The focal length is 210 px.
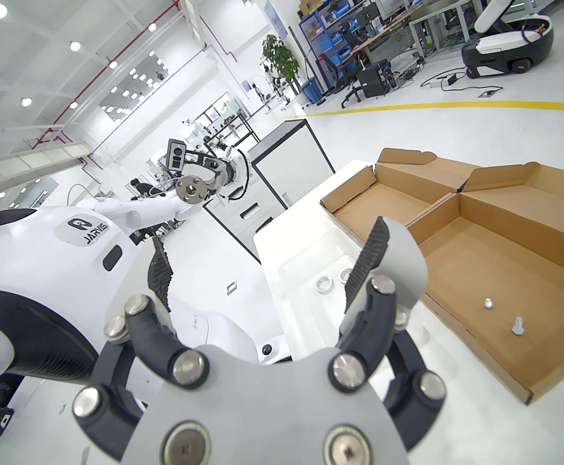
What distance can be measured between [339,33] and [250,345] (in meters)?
4.846

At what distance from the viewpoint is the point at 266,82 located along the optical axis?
5.382 m

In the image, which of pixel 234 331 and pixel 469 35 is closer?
pixel 234 331

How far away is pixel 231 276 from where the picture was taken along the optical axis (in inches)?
86.40

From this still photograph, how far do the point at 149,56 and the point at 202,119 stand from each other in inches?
74.41

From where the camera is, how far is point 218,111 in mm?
5630

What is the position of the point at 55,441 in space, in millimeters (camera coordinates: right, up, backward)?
(-2194, -2205, -1860)

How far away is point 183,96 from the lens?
5430mm

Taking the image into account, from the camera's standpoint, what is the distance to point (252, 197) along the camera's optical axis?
1158mm

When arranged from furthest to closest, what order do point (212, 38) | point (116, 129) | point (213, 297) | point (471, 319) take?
point (116, 129)
point (212, 38)
point (213, 297)
point (471, 319)

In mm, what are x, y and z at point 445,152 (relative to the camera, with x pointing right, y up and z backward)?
(1417, 594, -1635)

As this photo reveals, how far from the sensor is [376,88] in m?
3.217

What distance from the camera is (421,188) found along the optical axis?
55.3 centimetres

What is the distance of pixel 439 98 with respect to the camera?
218.1cm

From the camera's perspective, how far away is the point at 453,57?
102.68 inches

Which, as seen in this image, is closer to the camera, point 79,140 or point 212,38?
point 212,38

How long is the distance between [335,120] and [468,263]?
3884 millimetres

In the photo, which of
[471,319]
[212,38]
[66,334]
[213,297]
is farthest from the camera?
[212,38]

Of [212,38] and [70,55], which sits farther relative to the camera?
[212,38]

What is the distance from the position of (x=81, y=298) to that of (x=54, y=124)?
760.9 cm

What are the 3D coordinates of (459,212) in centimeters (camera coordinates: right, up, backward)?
(43.7, 3.0, -46.6)

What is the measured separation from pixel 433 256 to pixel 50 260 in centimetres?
68.8

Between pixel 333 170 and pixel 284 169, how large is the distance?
295 mm
